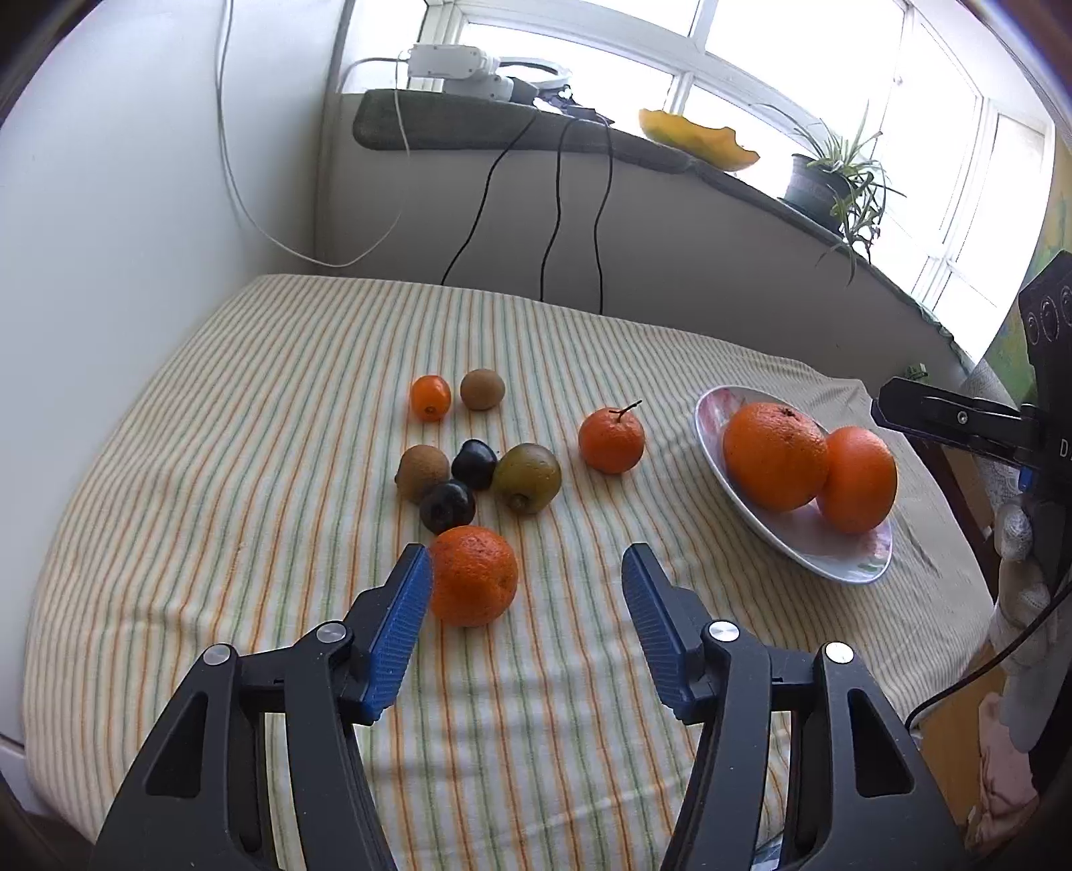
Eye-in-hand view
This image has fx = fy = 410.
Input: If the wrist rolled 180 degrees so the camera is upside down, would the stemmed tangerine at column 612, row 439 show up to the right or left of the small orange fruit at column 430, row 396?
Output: Left
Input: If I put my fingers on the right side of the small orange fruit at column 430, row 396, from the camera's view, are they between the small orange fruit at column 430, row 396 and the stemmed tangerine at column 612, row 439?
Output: Yes
